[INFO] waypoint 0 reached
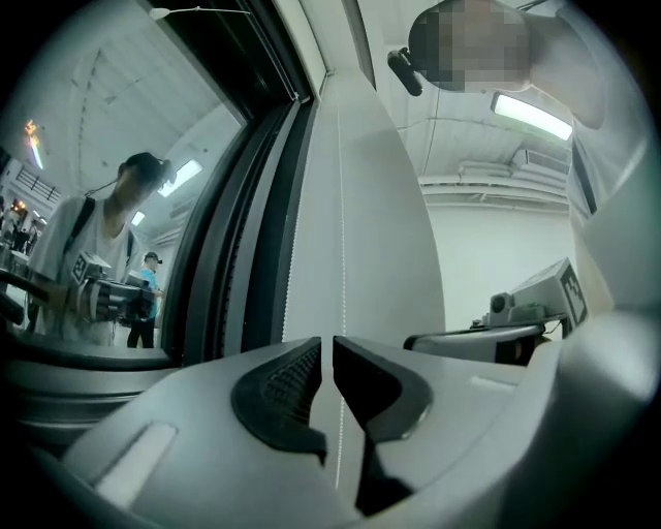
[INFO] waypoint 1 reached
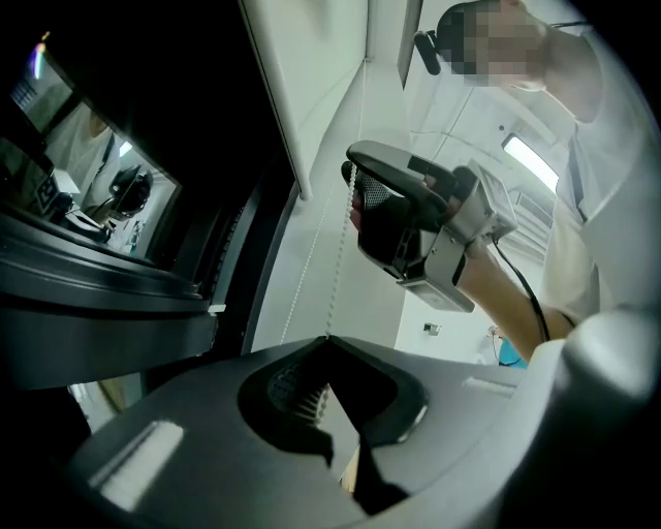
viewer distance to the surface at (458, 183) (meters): 0.113
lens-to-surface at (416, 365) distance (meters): 0.061
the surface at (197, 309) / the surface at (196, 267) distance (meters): 0.057
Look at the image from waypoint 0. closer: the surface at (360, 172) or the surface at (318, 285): surface at (318, 285)
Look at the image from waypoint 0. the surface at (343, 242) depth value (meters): 0.237
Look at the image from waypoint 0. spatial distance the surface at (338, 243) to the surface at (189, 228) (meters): 0.290
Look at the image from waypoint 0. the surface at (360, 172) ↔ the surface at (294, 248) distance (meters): 0.192
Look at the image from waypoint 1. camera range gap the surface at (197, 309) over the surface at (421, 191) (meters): 0.037
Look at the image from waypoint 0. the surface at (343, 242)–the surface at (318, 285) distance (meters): 0.076
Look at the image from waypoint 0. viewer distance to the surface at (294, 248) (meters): 0.262
